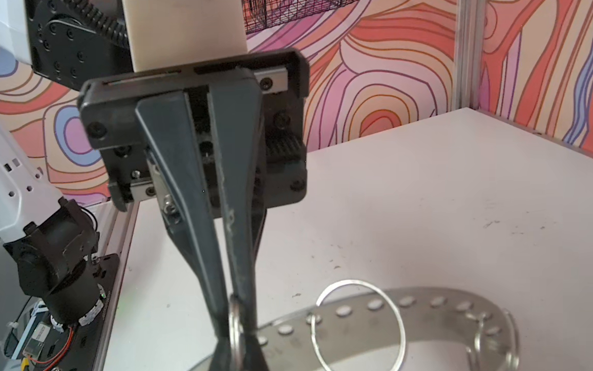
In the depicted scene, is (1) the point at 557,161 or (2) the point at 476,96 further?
(2) the point at 476,96

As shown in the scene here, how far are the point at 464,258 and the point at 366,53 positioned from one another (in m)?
0.43

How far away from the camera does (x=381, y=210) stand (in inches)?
21.32

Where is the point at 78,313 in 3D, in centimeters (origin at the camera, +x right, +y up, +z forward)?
(-27.0, -14.9, 39.5)

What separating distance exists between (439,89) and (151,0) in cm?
78.5

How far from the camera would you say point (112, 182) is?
6.13 inches

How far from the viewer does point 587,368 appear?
34.4cm

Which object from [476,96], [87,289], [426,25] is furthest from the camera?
[476,96]

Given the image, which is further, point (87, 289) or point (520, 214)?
point (520, 214)

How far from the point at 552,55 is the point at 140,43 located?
2.342ft

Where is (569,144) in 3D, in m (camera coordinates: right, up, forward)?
(0.435, 0.068, 0.657)

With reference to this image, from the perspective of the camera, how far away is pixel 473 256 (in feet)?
1.48

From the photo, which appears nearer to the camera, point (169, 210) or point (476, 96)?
point (169, 210)

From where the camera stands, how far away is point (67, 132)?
60.3 cm

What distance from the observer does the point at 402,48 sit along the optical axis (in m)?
0.74

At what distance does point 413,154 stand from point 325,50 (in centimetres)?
25.2

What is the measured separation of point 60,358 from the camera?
36.5 centimetres

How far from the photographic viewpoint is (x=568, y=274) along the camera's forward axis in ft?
1.39

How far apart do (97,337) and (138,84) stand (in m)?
0.38

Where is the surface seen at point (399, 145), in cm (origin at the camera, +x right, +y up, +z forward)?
(18.7, 7.4, 69.7)

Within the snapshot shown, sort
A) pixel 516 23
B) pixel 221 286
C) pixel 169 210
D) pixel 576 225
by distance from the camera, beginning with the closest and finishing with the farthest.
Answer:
pixel 221 286
pixel 169 210
pixel 576 225
pixel 516 23

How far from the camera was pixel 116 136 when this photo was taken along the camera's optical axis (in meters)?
0.13

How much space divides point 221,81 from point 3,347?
498 millimetres
